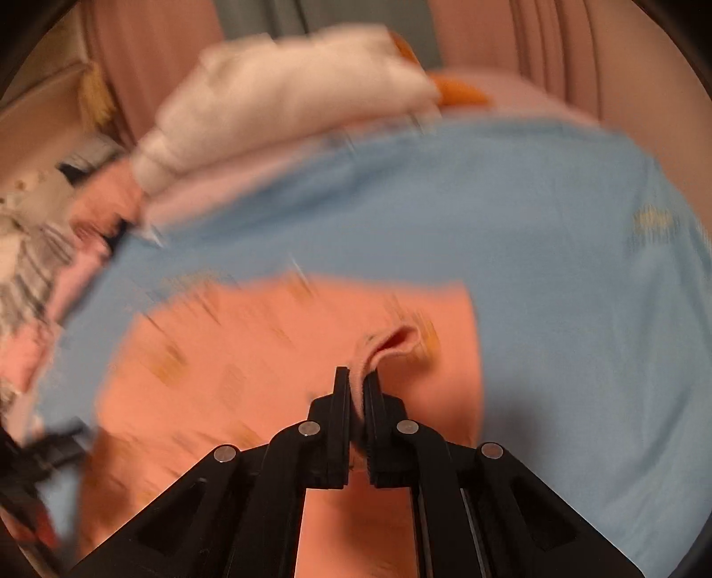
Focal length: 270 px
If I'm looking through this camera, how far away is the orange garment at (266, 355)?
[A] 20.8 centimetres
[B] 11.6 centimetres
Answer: [A]
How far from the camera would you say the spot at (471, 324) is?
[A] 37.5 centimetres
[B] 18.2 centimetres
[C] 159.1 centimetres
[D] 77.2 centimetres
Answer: [B]
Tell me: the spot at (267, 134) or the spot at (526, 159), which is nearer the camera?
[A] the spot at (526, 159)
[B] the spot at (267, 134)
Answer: [A]
